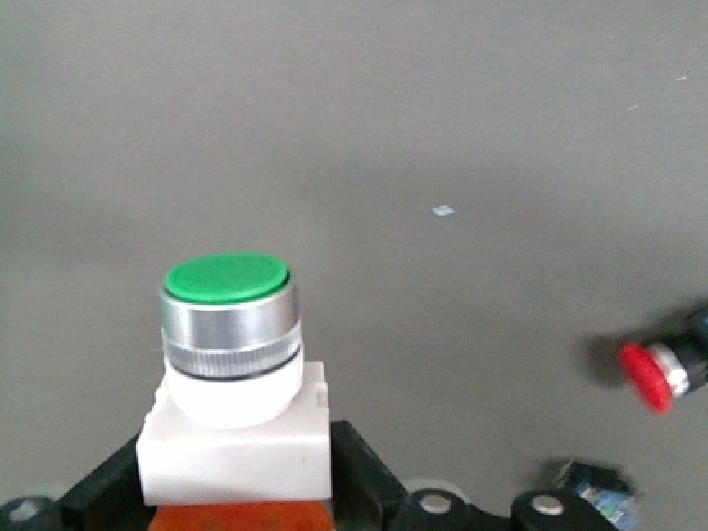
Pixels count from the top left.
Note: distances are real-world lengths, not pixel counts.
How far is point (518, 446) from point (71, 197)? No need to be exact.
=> 12 in
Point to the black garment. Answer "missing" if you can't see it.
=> missing
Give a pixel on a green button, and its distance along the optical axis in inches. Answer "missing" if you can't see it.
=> (233, 392), 5 in
